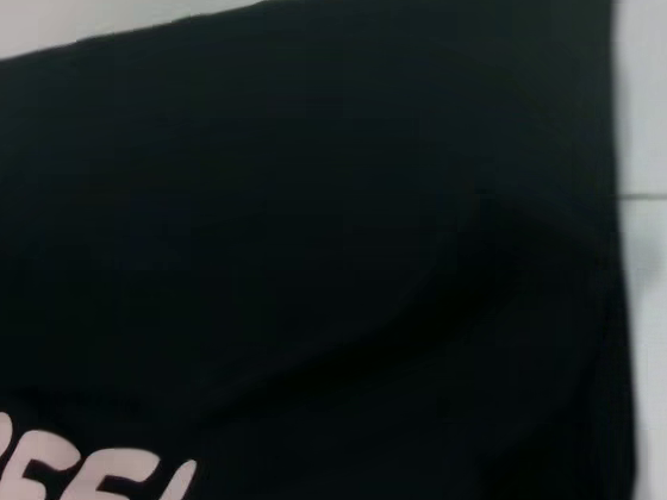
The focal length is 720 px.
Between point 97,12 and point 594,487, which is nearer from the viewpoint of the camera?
point 594,487

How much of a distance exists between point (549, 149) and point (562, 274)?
3.24 inches

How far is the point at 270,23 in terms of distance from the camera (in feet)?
1.736

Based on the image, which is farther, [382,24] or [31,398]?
[382,24]

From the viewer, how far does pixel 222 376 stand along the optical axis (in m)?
0.323

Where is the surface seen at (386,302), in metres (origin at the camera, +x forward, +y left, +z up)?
(0.320, -0.024, -0.024)

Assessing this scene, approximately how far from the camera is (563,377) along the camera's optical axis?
0.886 feet

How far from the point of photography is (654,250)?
0.301 metres

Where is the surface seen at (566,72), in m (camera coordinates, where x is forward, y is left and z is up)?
(0.392, -0.126, 0.097)

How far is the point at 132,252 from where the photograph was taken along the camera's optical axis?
0.402 m

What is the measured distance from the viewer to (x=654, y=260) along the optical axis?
298mm

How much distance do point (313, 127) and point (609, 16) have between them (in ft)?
0.593

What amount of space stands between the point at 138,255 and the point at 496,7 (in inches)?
10.40

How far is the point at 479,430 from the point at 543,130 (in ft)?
0.558

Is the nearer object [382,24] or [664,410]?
[664,410]

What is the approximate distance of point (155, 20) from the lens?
0.600 metres

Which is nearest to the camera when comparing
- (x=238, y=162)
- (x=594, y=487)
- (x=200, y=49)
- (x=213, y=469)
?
(x=594, y=487)

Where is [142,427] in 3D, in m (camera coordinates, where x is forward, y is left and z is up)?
(0.319, 0.084, -0.078)

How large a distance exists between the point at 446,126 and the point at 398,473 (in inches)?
7.87

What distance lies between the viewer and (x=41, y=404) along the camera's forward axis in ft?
1.139

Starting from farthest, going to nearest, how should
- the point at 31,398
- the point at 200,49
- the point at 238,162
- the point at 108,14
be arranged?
the point at 108,14 → the point at 200,49 → the point at 238,162 → the point at 31,398

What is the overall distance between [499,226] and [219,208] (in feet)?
0.528

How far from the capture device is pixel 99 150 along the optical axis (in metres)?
0.486
